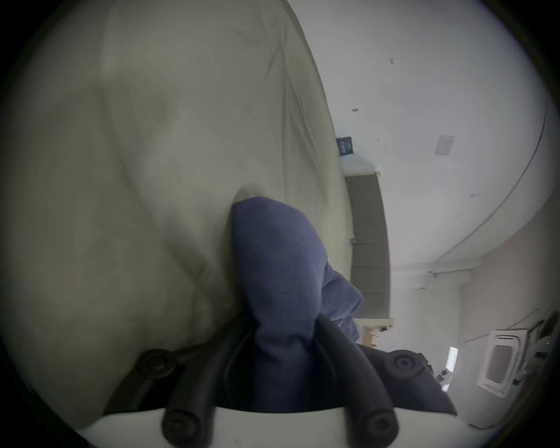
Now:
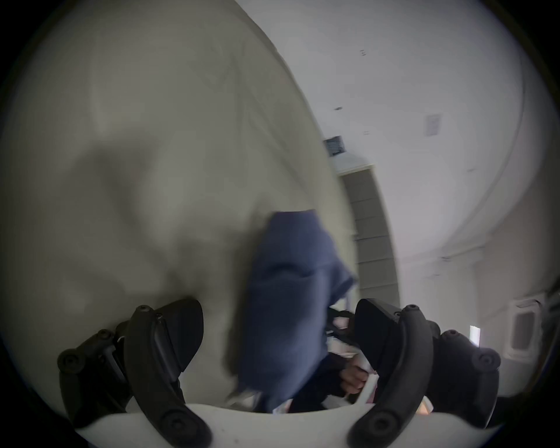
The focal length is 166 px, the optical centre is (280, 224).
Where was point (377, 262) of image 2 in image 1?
[370, 268]
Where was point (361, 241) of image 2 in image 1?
[357, 245]
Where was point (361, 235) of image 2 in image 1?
[357, 239]
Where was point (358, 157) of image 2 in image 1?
[366, 161]
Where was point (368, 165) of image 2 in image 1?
[374, 171]
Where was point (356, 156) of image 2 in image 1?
[364, 159]
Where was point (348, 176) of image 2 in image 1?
[352, 178]
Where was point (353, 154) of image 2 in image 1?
[361, 157]
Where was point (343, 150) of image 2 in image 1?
[351, 152]
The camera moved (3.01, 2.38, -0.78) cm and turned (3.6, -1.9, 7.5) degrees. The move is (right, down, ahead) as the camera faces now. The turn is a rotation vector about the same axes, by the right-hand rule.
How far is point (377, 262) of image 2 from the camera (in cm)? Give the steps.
Same point in image 1: (370, 268)
Lens distortion: too large to triangulate
Depth ≈ 90.8 cm
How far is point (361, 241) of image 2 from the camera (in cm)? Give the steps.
Same point in image 1: (357, 245)
Lens distortion: too large to triangulate
Depth ≈ 100.8 cm
